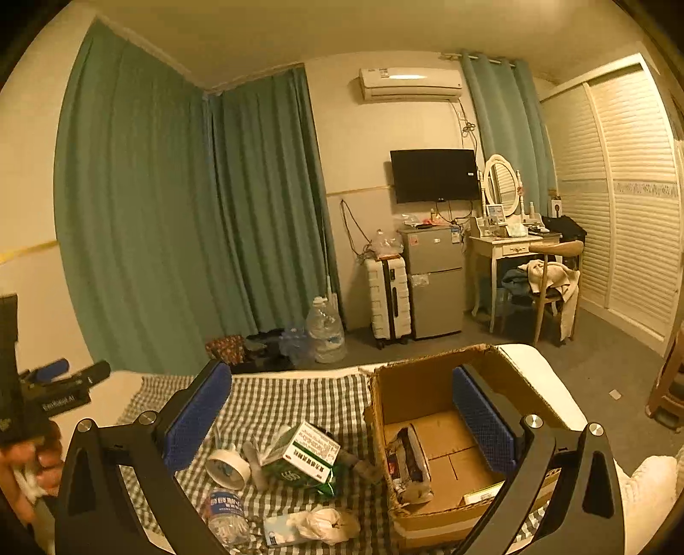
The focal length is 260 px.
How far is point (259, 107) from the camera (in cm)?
182.7
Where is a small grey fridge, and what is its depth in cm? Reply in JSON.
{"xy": [433, 251], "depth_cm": 169.3}
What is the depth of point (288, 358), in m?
1.80
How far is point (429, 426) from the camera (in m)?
0.42
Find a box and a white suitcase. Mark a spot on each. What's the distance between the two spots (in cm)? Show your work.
Box: pixel (409, 392), depth ≈ 42.1 cm
White suitcase: pixel (390, 305), depth ≈ 177.7 cm
Offset across the image ≈ 21.8 cm
Depth offset = 177.7 - 42.1 = 135.6 cm
Distance = √(offset across the image² + depth offset²) = √(21.8² + 135.6²) = 137.3 cm
